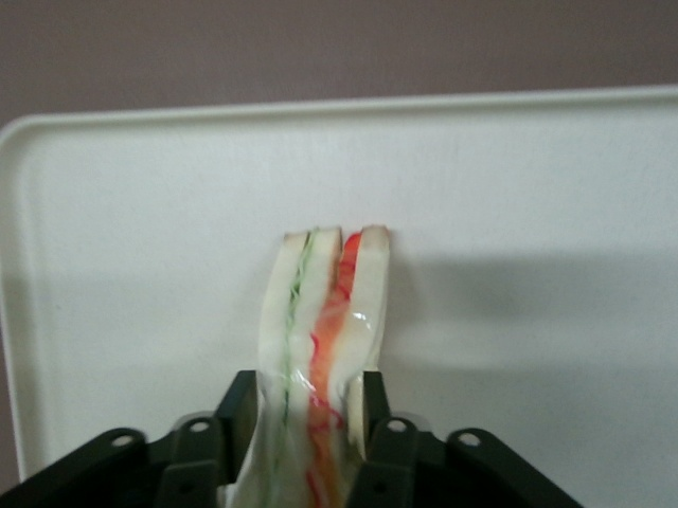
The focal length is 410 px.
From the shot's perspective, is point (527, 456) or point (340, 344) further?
point (527, 456)

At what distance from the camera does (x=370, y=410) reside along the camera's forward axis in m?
0.127

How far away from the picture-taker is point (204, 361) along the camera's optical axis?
0.214 metres

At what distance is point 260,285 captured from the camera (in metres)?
0.205

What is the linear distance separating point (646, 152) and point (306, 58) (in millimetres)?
155

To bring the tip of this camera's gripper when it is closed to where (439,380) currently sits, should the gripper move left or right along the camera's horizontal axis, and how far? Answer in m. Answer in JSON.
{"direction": "right", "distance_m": 0.059}

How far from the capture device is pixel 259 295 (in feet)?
0.674

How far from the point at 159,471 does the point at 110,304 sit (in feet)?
0.461

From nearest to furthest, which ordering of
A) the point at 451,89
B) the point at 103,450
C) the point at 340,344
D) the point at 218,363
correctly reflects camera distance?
the point at 103,450 → the point at 340,344 → the point at 451,89 → the point at 218,363

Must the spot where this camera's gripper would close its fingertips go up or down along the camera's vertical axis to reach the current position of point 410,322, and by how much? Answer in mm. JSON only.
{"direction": "up", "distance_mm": 22}

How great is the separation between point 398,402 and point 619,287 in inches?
4.50

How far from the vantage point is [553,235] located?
0.184 metres

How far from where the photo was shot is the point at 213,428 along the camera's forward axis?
11.5 cm

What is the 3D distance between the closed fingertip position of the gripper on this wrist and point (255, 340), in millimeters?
56

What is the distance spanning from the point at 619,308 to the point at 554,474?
3.39 inches

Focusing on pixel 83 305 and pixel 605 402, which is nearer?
pixel 605 402

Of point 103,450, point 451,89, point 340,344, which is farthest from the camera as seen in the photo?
point 451,89

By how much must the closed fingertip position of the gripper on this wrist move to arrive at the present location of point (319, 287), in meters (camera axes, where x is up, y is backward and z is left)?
(0.041, -0.007, -0.003)

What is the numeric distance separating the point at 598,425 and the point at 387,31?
0.678ft

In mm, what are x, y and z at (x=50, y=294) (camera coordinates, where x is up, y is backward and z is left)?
(-19, -221, 158)

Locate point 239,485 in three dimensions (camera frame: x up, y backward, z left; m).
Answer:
(-0.082, -0.148, 0.037)

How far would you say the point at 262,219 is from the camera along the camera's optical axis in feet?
0.658

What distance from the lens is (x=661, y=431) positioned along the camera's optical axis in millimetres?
188

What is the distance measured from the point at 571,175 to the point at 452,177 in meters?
0.051

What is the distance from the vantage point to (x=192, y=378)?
216mm

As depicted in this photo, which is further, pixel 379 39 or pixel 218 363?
pixel 218 363

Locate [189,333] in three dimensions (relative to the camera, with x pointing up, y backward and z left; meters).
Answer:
(-0.039, -0.213, 0.079)
